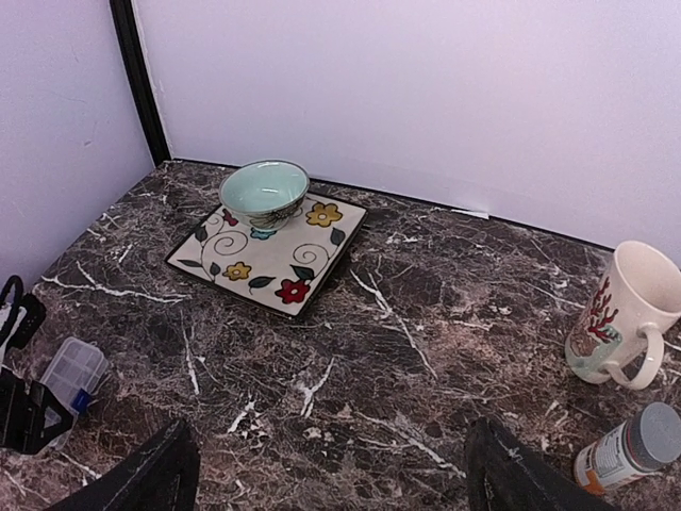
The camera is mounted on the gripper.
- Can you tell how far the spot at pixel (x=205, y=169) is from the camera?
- I'd say 642mm.
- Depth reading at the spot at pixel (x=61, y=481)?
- Its depth is about 249mm.
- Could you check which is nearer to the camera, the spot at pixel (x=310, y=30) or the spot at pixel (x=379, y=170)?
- The spot at pixel (x=310, y=30).
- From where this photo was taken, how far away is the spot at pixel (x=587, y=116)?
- The depth is 380mm.
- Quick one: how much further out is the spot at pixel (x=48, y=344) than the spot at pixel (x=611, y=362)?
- It's 92mm farther away.
